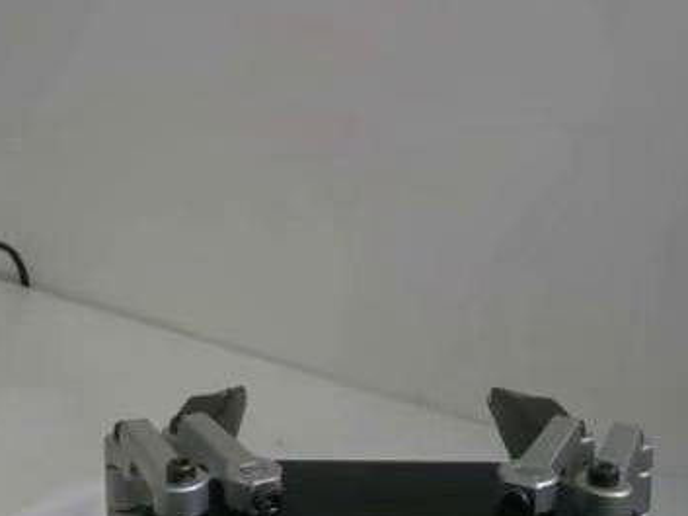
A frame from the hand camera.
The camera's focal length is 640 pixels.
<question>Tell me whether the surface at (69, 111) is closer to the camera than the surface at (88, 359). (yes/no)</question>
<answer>No</answer>
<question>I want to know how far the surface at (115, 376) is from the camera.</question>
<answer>464 mm</answer>
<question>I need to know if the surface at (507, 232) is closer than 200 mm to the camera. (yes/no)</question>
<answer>No</answer>
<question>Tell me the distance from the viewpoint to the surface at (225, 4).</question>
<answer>511 mm</answer>
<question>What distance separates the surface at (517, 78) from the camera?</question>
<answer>464 mm</answer>
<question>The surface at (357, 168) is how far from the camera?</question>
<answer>505 mm</answer>
